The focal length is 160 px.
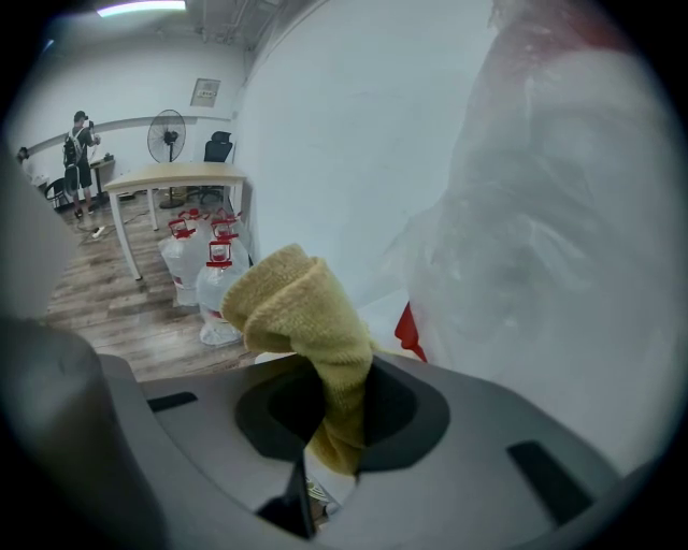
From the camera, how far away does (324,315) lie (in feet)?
0.249

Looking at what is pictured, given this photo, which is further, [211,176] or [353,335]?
[211,176]

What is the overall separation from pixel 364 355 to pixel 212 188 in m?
3.131

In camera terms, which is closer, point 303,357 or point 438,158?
point 303,357

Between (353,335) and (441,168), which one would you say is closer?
(353,335)

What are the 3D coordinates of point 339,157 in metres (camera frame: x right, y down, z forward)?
(-0.018, -0.309, 0.393)

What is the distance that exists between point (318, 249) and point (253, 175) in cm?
97.0

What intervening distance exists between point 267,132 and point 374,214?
39.49 inches

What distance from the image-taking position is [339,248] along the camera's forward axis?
1.437ft

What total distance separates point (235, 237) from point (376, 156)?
81.4 centimetres

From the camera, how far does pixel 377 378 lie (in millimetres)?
79

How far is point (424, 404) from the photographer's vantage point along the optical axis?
0.048 metres

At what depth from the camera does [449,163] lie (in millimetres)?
218

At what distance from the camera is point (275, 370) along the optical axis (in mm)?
70

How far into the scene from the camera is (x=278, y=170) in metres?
0.662

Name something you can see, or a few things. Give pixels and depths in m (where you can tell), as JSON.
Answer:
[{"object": "plastic-wrapped bottle", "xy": [536, 248]}, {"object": "cloth", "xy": [304, 322], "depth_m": 0.073}]

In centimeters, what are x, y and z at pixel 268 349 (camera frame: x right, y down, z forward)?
(-4.4, 4.5, 8.3)

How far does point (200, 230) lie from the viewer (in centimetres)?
72.6
